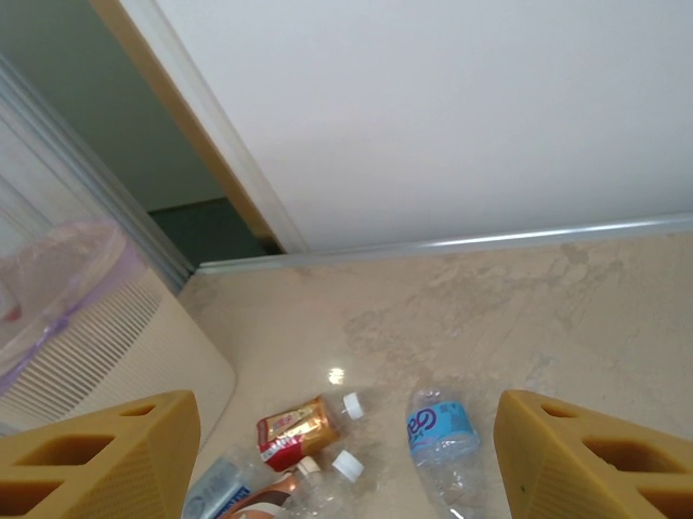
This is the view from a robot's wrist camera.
Prompt: how much do we shift the wrist sideways to center the fingers on the blue-labelled bottle at (442, 427)
Measure in mm. A rough figure will do. Say it as you would aloud.
Response: right ninety-seven millimetres

Prompt: Teleop check — nudging the hand 100 millimetres forward, would it still be short of the blue-labelled bottle at (442, 427)?
Response: yes

Prompt: What's the approach-axis offset to the red-gold bottle at (295, 427) from the fingertips, in mm? A rough figure will do. Say it as you would aloud.
Response: two hundred eighty-seven millimetres

Prompt: Relative to my gripper, is the red-gold bottle at (295, 427) on the left or the right?
Response: left

